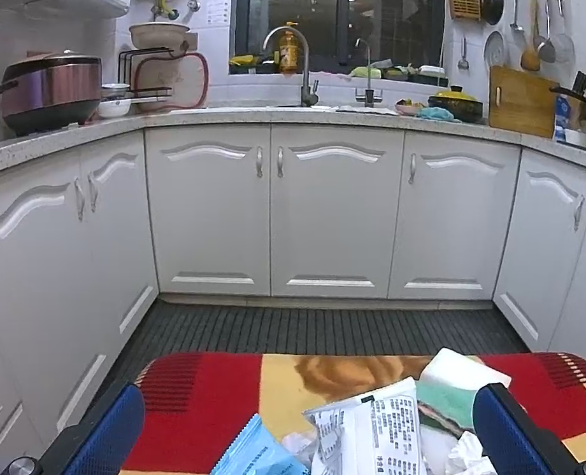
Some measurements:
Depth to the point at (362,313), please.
Its depth is about 1.52 m.
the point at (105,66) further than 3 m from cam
no
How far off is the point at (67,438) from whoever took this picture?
Roughly 0.07 m from the viewpoint.
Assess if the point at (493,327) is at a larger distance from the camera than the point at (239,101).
no
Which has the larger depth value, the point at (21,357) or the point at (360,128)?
The point at (360,128), I'd say.
